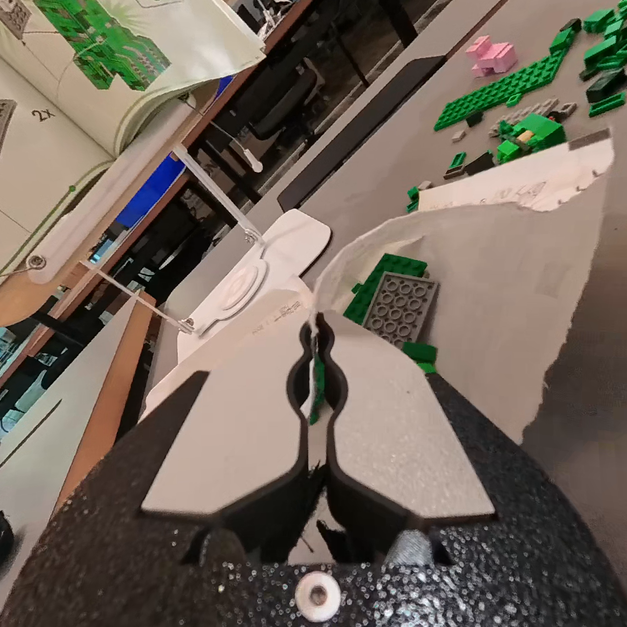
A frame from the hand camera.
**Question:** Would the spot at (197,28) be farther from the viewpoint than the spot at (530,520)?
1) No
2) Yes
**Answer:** 2)

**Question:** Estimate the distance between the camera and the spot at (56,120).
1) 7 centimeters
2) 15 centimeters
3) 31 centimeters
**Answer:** 3)

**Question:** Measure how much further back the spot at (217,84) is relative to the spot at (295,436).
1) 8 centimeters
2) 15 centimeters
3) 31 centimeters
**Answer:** 3)

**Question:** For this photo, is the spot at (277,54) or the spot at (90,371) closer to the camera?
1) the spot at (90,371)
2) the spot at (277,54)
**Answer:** 1)

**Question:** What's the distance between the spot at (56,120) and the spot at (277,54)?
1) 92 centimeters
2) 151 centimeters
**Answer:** 2)

